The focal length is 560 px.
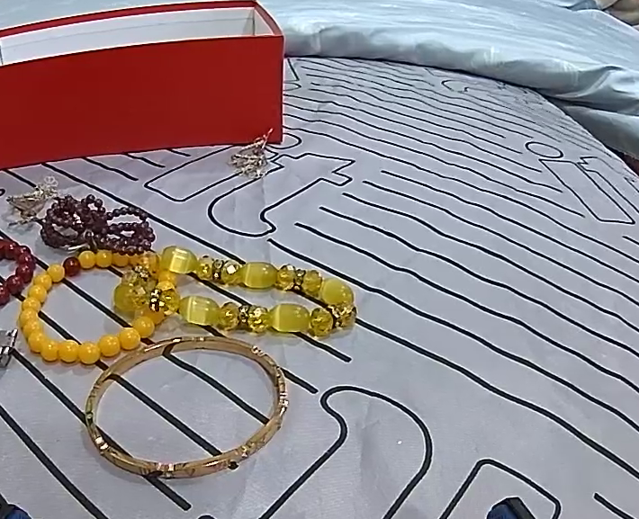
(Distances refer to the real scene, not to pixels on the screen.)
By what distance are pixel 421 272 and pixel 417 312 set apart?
0.086ft

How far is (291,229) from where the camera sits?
0.25m

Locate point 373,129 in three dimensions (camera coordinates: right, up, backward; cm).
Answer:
(3.5, 8.4, -35.5)

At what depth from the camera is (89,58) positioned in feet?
0.91

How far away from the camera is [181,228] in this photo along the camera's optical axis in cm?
24.5

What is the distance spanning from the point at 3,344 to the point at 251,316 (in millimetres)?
88

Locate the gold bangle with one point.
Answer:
(188, 406)

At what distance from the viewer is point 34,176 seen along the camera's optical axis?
28.9 centimetres

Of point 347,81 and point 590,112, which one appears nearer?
point 347,81

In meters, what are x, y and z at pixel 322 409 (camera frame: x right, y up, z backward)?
(0.001, -0.045, -0.164)

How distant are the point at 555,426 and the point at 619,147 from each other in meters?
0.48

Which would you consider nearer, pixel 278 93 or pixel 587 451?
pixel 587 451

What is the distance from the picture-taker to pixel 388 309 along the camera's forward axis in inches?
8.07

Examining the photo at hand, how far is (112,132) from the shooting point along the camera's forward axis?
305mm

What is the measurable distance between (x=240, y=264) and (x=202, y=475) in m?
0.10

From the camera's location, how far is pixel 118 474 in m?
0.14

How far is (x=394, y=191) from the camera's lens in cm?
28.3

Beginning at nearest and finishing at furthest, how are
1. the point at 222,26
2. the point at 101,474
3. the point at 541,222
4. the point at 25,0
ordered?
the point at 101,474
the point at 541,222
the point at 222,26
the point at 25,0
